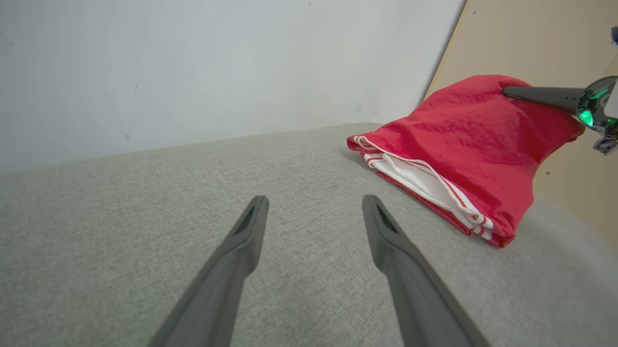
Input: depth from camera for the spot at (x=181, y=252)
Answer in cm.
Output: around 16 cm
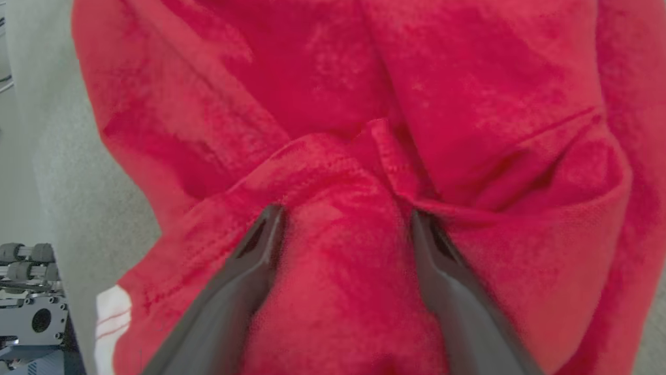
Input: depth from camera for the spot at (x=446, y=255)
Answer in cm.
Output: around 8 cm
